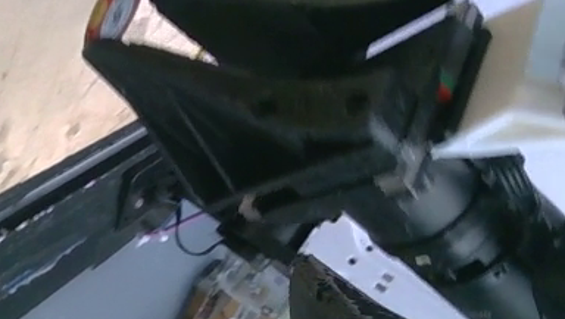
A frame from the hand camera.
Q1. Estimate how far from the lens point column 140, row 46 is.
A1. 22.6 centimeters

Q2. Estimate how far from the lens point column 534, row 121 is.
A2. 17.9 centimeters

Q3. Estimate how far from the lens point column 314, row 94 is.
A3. 19.9 centimeters

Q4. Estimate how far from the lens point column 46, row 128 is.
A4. 37.1 centimeters

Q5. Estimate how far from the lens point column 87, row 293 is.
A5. 57.8 centimeters

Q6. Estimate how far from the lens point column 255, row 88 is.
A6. 20.9 centimeters

